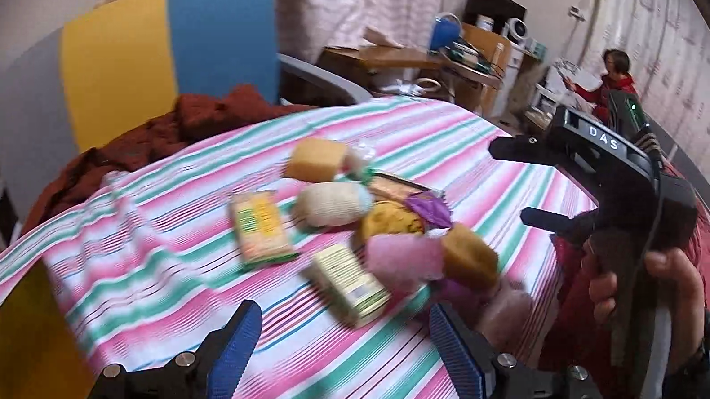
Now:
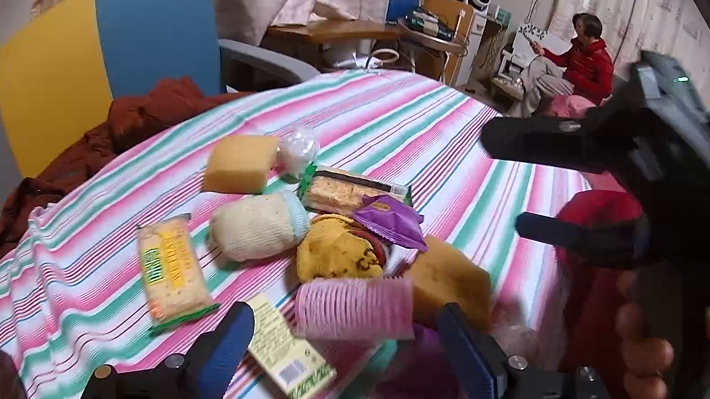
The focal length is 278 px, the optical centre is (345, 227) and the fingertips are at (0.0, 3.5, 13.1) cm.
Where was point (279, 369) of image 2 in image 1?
[351, 289]
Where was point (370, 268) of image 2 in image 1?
[417, 232]
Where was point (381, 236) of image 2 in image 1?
[423, 215]
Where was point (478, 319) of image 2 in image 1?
[489, 278]
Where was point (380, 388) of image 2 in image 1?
[419, 319]
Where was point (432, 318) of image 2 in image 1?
[457, 274]
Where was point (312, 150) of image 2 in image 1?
[373, 156]
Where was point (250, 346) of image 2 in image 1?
[326, 277]
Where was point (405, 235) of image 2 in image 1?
[440, 217]
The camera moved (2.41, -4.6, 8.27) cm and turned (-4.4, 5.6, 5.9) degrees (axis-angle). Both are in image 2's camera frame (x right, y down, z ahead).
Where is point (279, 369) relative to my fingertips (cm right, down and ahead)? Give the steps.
Match in image 1: (351, 289)
Lens distortion: too large to triangulate
Depth ≈ 13.7 cm
Right of the camera ≈ -3.6 cm
Down from the camera ≈ 7.9 cm
Offset = (right, down, depth) - fingertips = (-3.6, 7.9, 13.7) - (0.0, 3.5, 13.1) = (-3.6, 4.4, 0.6) cm
Is that point where the fingertips would close? no
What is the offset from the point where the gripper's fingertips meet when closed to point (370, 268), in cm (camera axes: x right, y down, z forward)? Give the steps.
Match in image 1: (417, 232)
Lens distortion: small
With the camera's turn undone = (417, 232) rotated by (4.4, -5.6, -5.9) degrees = (388, 205)
Shift in y = 205 - 268 = -63 px
Pixels from centre = 205 - 227 = -22 px
Depth = (focal length × move down - pixels from centre × move ahead) / shift = (278 × (-4.6) - (-22) × 8.27) / (-63) = (-1278.8 - (-181.94)) / (-63) = -1096.86 / (-63) = 17.4 cm
Right of the camera = (x - centre x) × depth / focal length = (370 - 345) × 17.4 / 278 = 1.6 cm
Down from the camera = (y - centre y) × depth / focal length = (268 - 227) × 17.4 / 278 = 2.6 cm
Offset = (right, down, depth) - fingertips = (1.6, 2.6, 17.4) - (0.0, 3.5, 13.1) = (1.6, -0.9, 4.3) cm
Is that point where the fingertips would close? no
